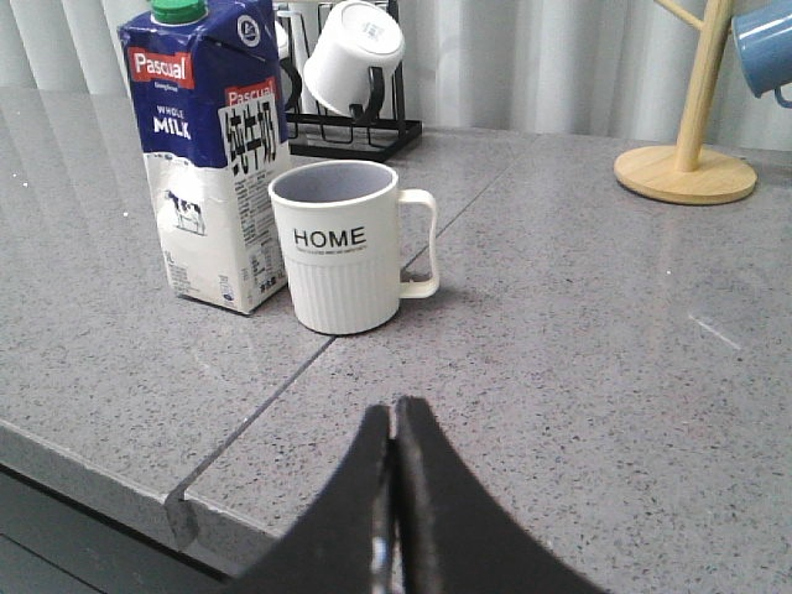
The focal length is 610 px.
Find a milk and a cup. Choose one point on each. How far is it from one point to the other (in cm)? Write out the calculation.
Milk: at (208, 154), depth ≈ 37.2 cm
Cup: at (344, 245), depth ≈ 36.9 cm
Gap across the image ≈ 10.0 cm
Depth gap = 37.2 - 36.9 = 0.3 cm
Straight-line distance = sqrt(gap across the image^2 + depth gap^2) = sqrt(10.0^2 + 0.3^2) = 10.0 cm
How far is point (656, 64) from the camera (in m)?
0.691
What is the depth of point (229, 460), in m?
0.315
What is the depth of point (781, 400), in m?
0.331
